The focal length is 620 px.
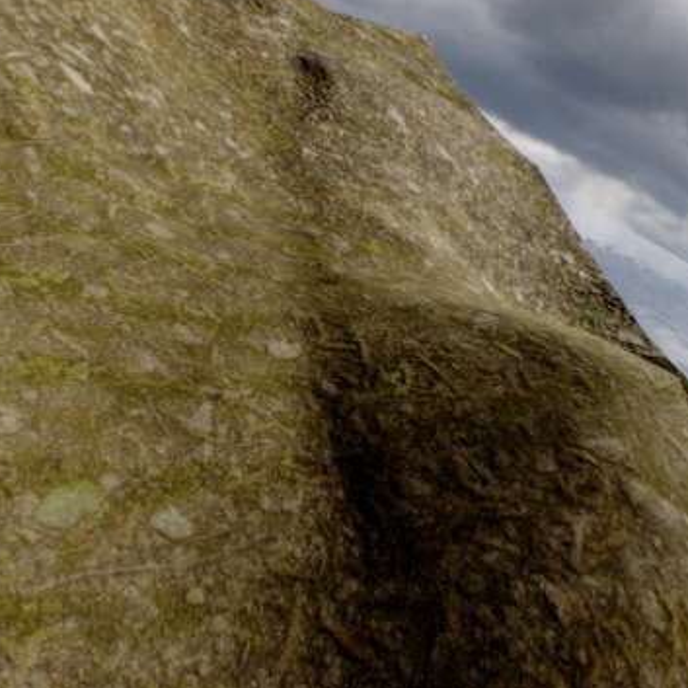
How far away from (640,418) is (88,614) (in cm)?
1627

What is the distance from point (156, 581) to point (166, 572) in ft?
0.98

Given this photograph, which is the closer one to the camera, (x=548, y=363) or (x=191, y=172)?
(x=548, y=363)

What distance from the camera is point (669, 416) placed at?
67.3 feet

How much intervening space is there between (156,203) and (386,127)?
22406 mm

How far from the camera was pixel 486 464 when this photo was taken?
17731 millimetres

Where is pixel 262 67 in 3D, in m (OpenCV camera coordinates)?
(-5.52, -18.85, 40.78)

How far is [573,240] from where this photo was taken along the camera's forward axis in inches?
1998

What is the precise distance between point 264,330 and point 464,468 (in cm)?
813

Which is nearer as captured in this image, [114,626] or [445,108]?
[114,626]

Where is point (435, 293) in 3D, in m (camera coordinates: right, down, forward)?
(3.74, -2.16, 25.29)

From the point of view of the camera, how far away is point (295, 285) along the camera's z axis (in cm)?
2459

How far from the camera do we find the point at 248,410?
61.1ft

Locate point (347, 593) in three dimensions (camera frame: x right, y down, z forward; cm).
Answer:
(10, 590, 1551)

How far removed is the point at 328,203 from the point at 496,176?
24001mm

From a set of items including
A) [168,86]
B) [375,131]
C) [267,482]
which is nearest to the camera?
[267,482]

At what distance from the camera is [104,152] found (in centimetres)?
2379

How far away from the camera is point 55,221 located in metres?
20.2

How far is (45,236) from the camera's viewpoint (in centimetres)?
1952

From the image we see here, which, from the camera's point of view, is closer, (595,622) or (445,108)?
(595,622)

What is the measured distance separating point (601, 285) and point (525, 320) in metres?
28.0

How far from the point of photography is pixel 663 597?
16.7 m

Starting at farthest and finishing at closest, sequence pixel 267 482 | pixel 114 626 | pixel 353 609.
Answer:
1. pixel 267 482
2. pixel 353 609
3. pixel 114 626
